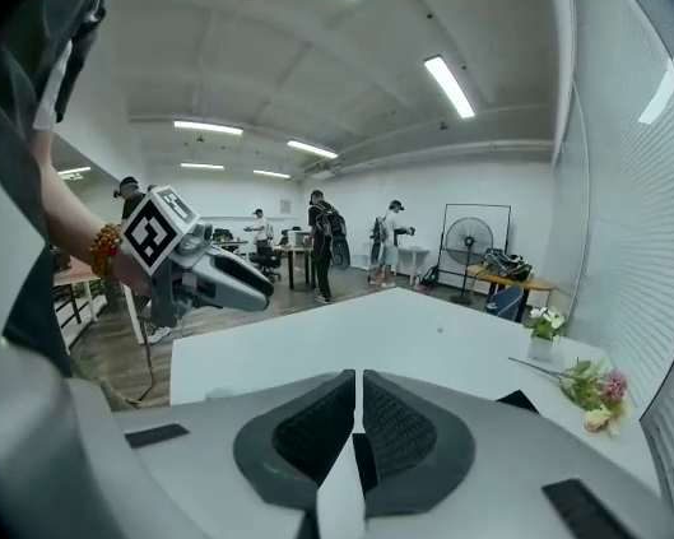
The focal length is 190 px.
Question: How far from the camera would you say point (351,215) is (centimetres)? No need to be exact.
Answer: That's 569 centimetres.

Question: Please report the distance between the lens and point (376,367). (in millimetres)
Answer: Roughly 402 millimetres.

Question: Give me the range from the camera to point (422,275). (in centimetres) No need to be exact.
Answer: I'd estimate 408 centimetres.

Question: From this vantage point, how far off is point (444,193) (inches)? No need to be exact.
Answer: Estimated at 139 inches.

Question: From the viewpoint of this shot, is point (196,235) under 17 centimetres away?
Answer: No.

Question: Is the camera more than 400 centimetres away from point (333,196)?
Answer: Yes.

